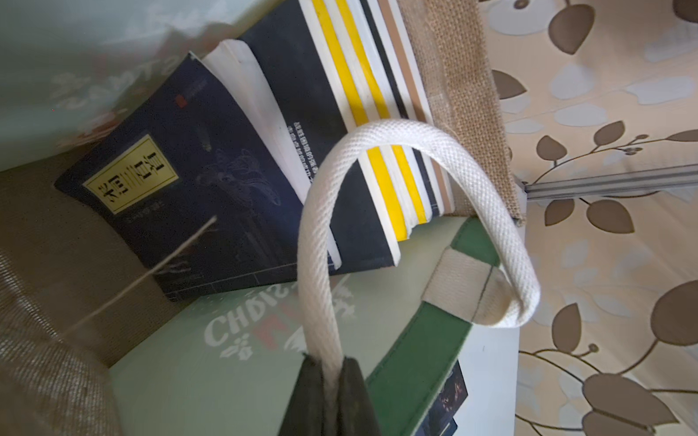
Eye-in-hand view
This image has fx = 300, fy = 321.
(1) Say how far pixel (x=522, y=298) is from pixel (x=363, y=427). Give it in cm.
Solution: Straight line: 9 cm.
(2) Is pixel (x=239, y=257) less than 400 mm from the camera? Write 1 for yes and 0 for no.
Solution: 1
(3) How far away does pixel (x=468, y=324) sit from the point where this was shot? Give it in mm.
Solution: Estimated at 138 mm.
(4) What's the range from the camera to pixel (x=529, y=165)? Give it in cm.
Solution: Estimated at 75 cm.
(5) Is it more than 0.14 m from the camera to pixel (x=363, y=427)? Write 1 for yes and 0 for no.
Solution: 0
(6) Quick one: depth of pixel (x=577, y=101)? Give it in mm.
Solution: Somewhere near 542 mm.
